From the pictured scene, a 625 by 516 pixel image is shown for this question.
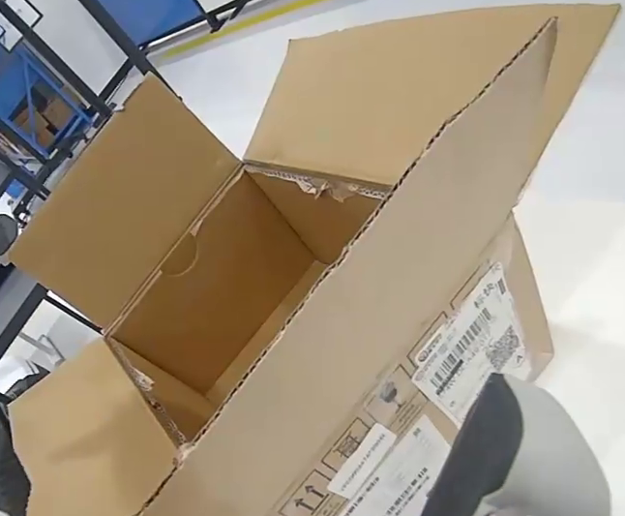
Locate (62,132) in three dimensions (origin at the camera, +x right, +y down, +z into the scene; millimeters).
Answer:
(-1832, -919, 3413)

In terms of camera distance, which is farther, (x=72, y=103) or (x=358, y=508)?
(x=72, y=103)

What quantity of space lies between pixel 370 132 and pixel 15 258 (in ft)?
1.127

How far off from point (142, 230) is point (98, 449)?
231mm

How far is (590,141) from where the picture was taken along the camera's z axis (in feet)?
4.288

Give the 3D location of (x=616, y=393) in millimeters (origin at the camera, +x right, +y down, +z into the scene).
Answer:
(212, 94, 330)

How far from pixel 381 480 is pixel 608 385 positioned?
17.8 cm

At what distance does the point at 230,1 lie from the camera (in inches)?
137.36

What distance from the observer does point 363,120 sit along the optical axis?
385mm

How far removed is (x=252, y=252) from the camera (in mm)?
538

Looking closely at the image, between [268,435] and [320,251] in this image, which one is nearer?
[268,435]

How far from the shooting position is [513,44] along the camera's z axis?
0.321m

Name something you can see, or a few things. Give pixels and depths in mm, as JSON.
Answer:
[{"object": "cardboard box", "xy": [250, 252], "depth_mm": 535}]

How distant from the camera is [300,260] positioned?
576 millimetres

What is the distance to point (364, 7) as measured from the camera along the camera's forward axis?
259.1 cm

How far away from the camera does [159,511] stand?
15.2 centimetres

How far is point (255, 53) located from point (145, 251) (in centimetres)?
281.2

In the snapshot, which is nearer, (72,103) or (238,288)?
(238,288)
